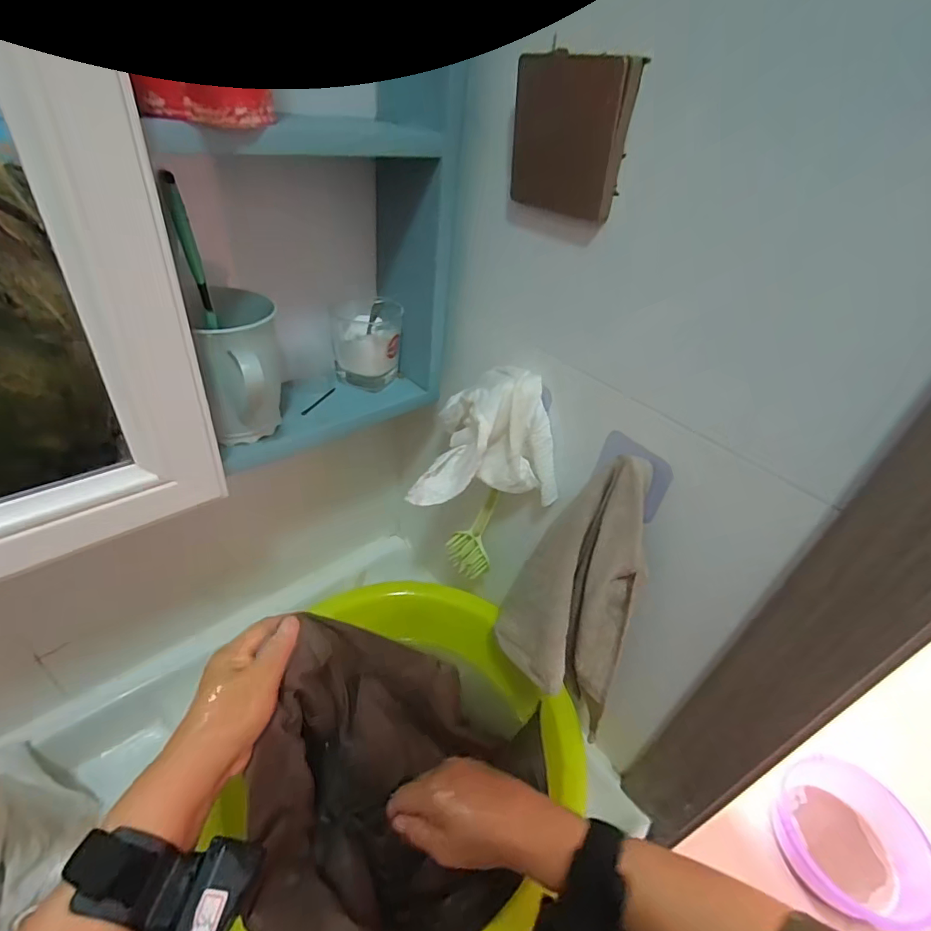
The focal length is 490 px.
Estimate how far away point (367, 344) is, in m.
0.441
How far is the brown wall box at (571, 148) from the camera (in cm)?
32.2
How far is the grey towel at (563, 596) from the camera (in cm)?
41.8
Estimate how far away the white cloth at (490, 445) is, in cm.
43.8
